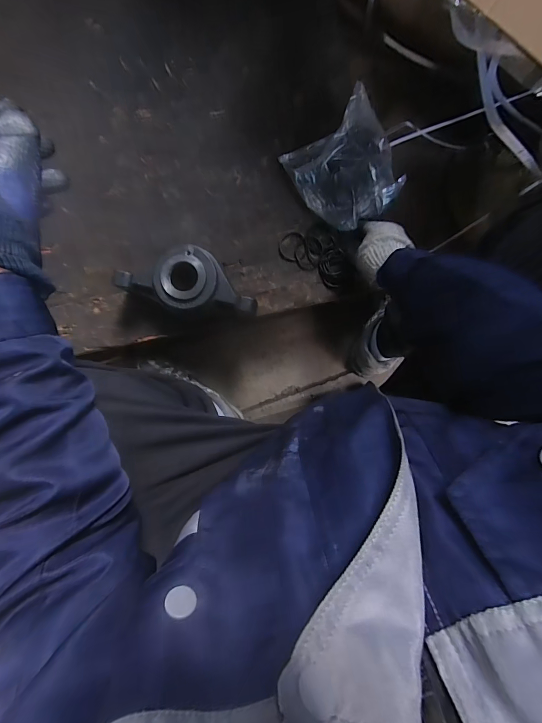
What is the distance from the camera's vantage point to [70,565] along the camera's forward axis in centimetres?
22.2

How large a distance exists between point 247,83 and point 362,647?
31.96 inches

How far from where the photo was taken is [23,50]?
0.638 meters

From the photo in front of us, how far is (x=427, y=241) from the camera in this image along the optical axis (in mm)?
852

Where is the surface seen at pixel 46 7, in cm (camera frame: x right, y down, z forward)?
(-40.3, -63.5, 63.2)

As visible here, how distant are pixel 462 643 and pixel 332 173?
64.6cm

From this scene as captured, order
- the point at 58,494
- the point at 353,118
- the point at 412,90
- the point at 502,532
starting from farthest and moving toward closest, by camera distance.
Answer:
the point at 412,90
the point at 353,118
the point at 58,494
the point at 502,532

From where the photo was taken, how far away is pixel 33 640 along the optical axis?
191 millimetres

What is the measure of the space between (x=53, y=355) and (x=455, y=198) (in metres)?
0.862

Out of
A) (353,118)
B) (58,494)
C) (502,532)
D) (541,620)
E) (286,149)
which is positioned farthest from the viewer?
(286,149)

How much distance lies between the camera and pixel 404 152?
2.675 ft

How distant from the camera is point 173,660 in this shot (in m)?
0.159

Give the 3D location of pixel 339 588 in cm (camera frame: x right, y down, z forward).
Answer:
(3.1, 10.3, 15.9)

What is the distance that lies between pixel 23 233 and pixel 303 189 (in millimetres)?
493

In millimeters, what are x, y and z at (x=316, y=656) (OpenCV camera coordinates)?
(18, 117, 139)

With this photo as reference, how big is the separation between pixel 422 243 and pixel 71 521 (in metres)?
0.888

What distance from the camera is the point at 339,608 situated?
0.508ft

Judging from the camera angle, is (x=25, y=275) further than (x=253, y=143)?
No

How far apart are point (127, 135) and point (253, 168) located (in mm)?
238

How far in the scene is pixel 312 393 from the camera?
78.4cm

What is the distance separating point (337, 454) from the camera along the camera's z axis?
0.230 metres

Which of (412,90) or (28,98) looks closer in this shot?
(28,98)

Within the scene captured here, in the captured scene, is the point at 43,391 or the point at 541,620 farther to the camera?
the point at 43,391
